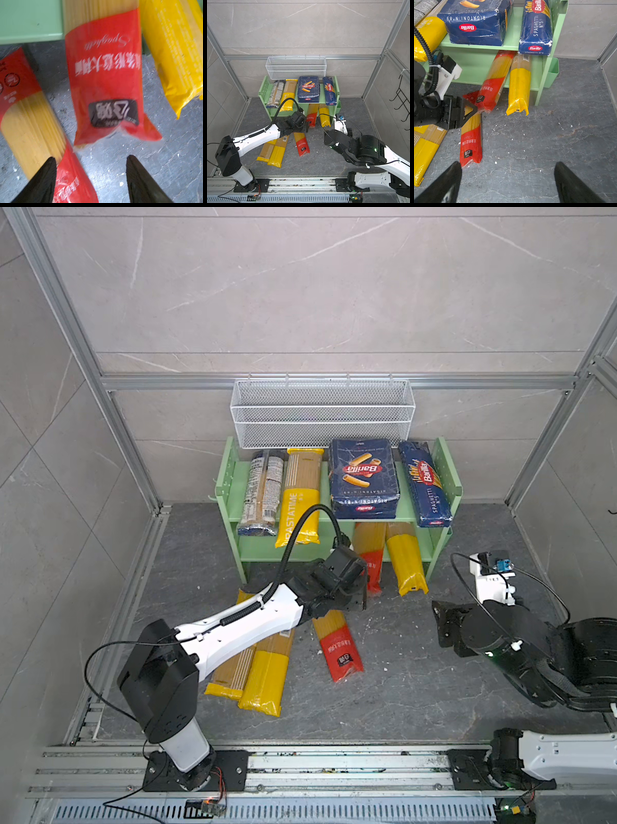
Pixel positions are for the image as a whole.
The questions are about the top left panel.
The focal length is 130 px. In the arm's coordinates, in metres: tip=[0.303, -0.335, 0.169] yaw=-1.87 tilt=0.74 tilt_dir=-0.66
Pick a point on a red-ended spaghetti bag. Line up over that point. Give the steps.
Red-ended spaghetti bag: pixel (104, 71)
Spot straight below the gripper: (68, 141)
Error right in the picture ≈ 0.007 m
Error up in the picture ≈ 0.065 m
Picture right, in the arm's axes = (cos(yaw), sin(yaw)) = (cos(-1.87), sin(-1.87)) = (-0.295, -0.956)
Picture up, in the arm's axes = (-sin(yaw), cos(yaw)) = (0.956, -0.295)
Move = error right × picture right + error up × picture up = 0.007 × (-0.295, -0.956) + 0.065 × (0.956, -0.295) = (0.060, -0.026) m
New position = tip + move = (0.303, -0.335) + (0.060, -0.026) = (0.363, -0.361) m
Length of the move = √(0.060² + (-0.026)²) = 0.065 m
Lined up to begin with (within 0.02 m)? 0.065 ≥ 0.02, so no
